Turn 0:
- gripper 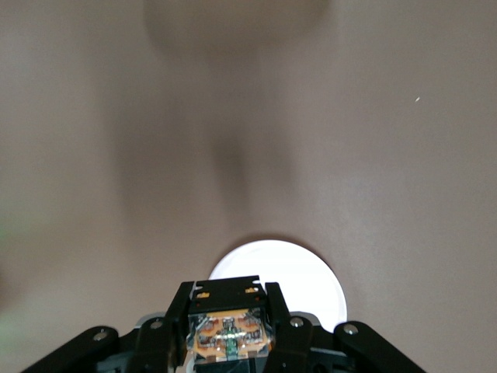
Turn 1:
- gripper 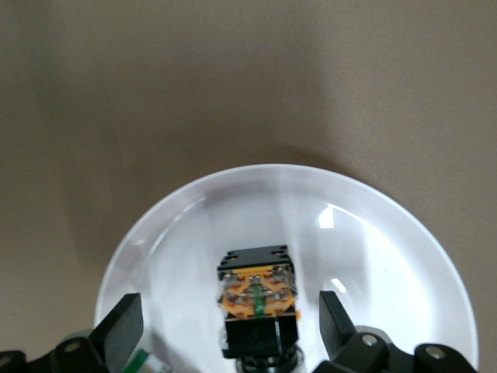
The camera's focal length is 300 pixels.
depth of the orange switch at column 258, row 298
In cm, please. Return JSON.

{"value_cm": 13.2}

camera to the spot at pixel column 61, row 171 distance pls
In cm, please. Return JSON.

{"value_cm": 16.5}

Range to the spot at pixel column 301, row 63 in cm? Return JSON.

{"value_cm": 14.7}

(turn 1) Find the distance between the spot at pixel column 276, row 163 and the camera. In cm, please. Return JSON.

{"value_cm": 15.4}

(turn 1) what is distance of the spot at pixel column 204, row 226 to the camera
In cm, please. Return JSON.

{"value_cm": 15.4}

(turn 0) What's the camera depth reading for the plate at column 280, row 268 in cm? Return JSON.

{"value_cm": 39.5}

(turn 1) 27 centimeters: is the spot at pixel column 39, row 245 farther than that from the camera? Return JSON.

{"value": false}

